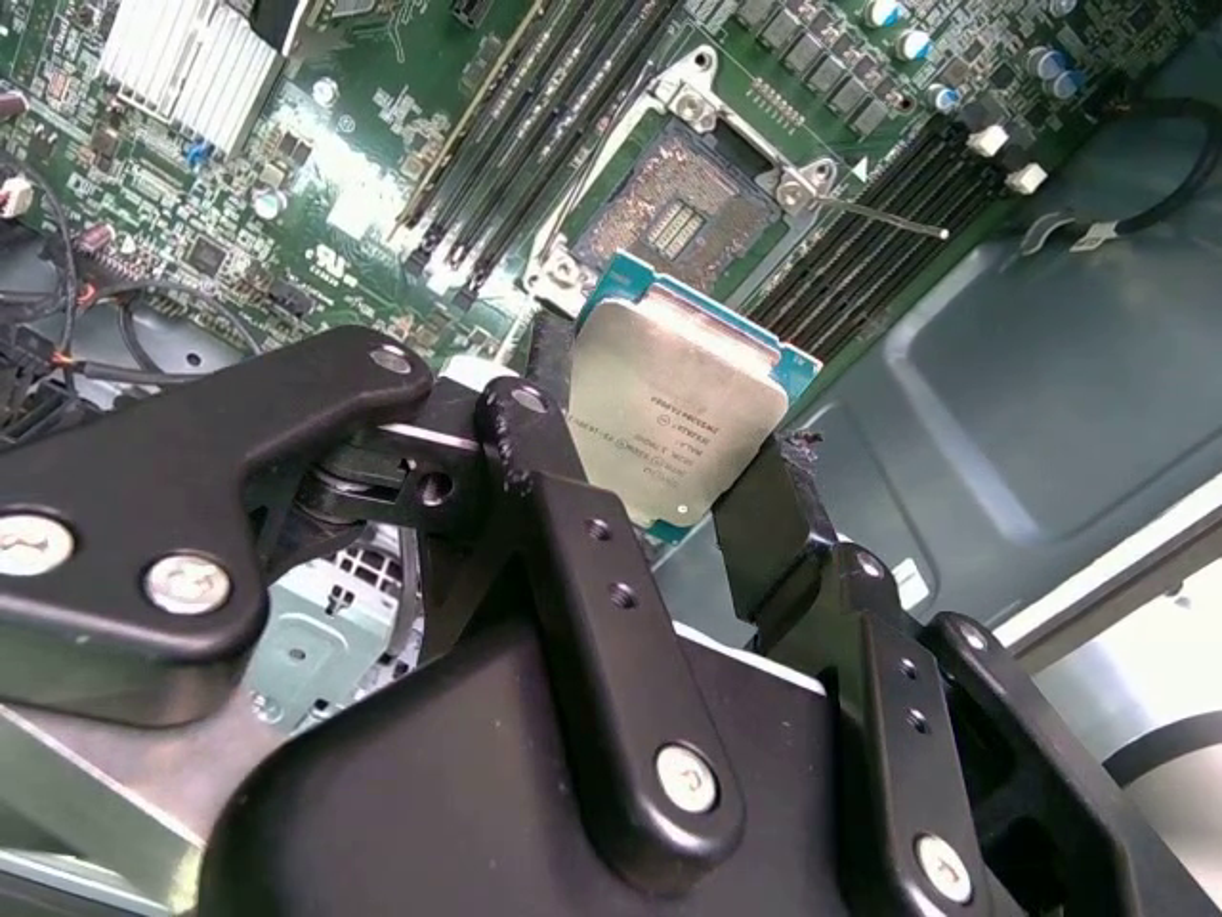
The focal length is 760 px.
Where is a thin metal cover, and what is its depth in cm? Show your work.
Location: (676, 409)
Endpoints: (574, 344), (741, 472)
Size in the image = √((741 − 574)² + (472 − 344)²) = 210 px
True size ≈ 4.3 cm
Distance = focal length × true size ÷ size in the image = 760 × 4.3 ÷ 210 = 15.6 cm
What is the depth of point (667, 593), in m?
0.329
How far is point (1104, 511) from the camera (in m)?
0.180
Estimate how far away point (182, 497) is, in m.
0.066
